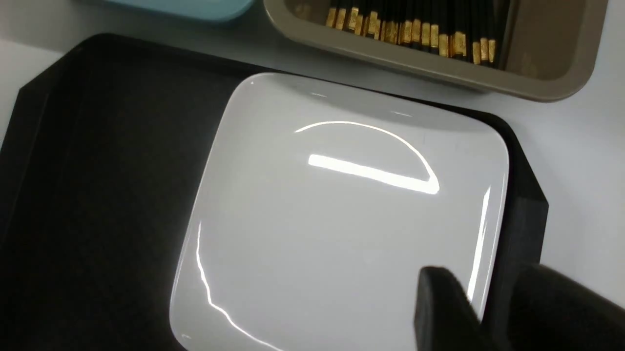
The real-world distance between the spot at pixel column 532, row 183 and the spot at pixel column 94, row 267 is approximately 358 millimetres.
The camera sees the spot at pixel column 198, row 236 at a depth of 357 millimetres.
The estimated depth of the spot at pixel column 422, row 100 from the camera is 383 millimetres.
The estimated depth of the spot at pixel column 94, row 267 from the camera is 360 millimetres.
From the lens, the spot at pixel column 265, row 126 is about 368 millimetres away.
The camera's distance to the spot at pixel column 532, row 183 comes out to 353 millimetres.
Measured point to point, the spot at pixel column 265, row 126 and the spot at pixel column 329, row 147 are 56 millimetres apart.
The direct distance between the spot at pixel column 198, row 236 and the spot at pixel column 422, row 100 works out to 220 millimetres.
